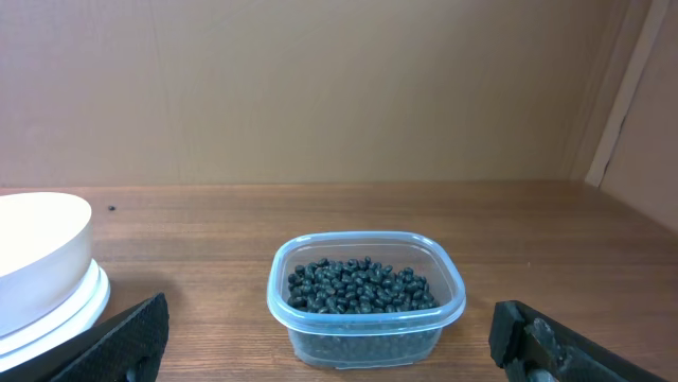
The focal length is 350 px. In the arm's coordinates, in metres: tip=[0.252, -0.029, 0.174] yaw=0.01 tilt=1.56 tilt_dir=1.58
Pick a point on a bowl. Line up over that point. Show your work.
Bowl: pixel (342, 341)
Going straight down, the gripper lands: below the image
Gap right in the image ≈ 0.006 m
Gap up in the image ≈ 0.113 m
Image right, in the arm's axes = (cos(yaw), sin(yaw)) = (cos(0.01), sin(0.01)) = (1.000, 0.010)
Image up, in the arm's axes = (-sin(yaw), cos(yaw)) = (-0.010, 1.000)
Move = gap right × image right + gap up × image up = 0.006 × (1.000, 0.010) + 0.113 × (-0.010, 1.000) = (0.005, 0.113) m
New position = tip + move = (0.252, -0.029) + (0.005, 0.113) = (0.257, 0.084) m
Length of the move = √(0.005² + 0.113²) = 0.113 m
Lined up before moving (within 0.02 m)? 0.113 ≥ 0.02, so no
